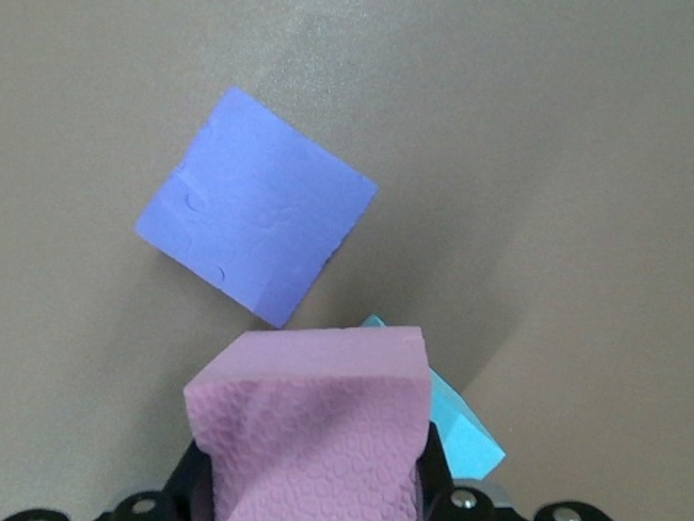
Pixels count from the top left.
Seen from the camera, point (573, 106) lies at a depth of 0.250m.
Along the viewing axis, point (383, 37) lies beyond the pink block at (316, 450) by 0.101m.
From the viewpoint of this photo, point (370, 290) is 0.253m away.
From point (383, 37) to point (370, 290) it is 0.110m.
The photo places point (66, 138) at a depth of 0.231m.
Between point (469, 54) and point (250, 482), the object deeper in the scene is point (469, 54).
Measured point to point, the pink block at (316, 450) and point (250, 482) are 0.018m apart.
